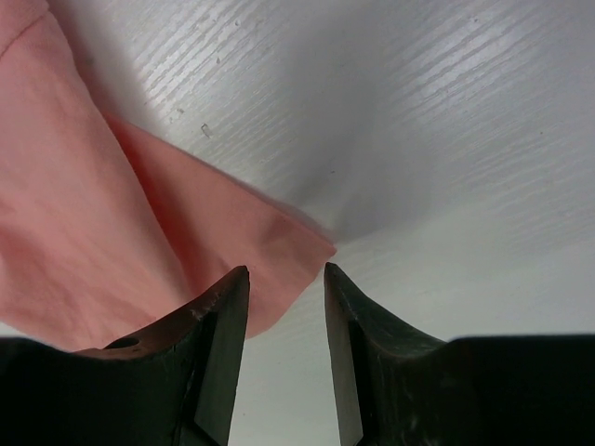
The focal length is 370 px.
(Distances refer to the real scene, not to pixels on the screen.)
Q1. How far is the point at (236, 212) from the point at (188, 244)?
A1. 2.9 cm

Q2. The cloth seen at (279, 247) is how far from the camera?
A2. 16.0 cm

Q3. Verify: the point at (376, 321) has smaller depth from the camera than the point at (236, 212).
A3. yes

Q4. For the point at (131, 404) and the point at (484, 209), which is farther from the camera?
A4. the point at (484, 209)

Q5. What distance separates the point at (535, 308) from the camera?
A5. 16.7 cm

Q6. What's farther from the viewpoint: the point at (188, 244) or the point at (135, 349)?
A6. the point at (188, 244)

